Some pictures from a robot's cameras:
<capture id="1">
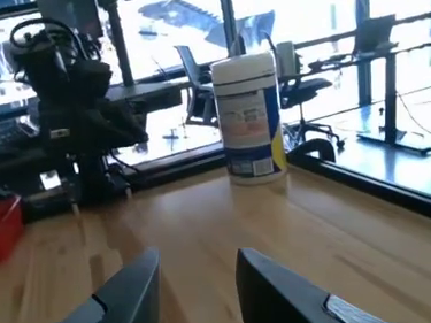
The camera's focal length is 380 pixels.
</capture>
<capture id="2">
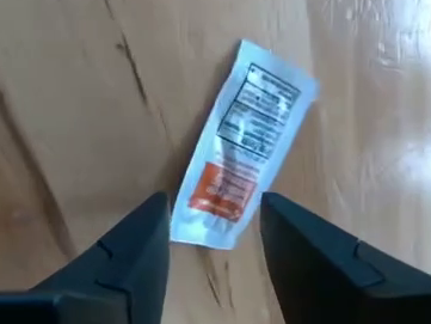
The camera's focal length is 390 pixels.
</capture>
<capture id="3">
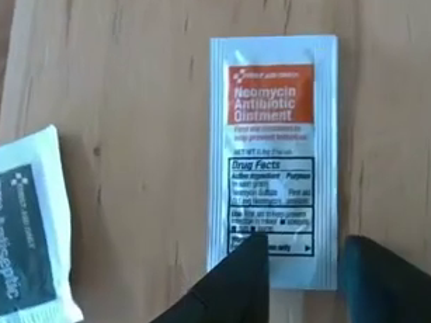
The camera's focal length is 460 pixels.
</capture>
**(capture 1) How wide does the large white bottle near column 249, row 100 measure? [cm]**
about 10.1 centimeters

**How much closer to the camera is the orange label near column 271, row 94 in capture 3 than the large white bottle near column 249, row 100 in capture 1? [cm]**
48.9 centimeters

